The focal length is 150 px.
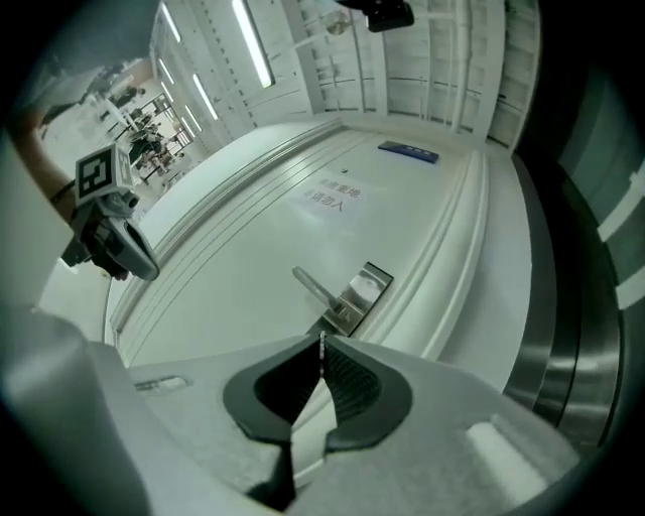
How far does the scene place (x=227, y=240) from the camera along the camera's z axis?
0.504m

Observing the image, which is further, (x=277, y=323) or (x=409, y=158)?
(x=409, y=158)

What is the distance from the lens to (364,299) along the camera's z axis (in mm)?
293

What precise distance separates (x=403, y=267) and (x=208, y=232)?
0.743 m

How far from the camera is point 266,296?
35.1 cm

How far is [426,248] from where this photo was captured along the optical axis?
0.300 m

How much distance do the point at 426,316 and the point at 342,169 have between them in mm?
598

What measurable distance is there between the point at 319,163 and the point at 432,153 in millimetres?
552

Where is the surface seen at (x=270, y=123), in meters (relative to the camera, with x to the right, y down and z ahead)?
(-0.706, -1.759, 1.568)

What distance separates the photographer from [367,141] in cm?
71.6

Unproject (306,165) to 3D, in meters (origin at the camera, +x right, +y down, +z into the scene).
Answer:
(-0.083, -0.438, 0.668)

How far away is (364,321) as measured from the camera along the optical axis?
0.274 m

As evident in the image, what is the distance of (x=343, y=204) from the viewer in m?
0.465

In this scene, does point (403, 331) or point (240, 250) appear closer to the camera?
point (403, 331)

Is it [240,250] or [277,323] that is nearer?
[277,323]

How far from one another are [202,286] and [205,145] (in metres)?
5.050

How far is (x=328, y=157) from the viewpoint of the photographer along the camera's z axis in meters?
0.676
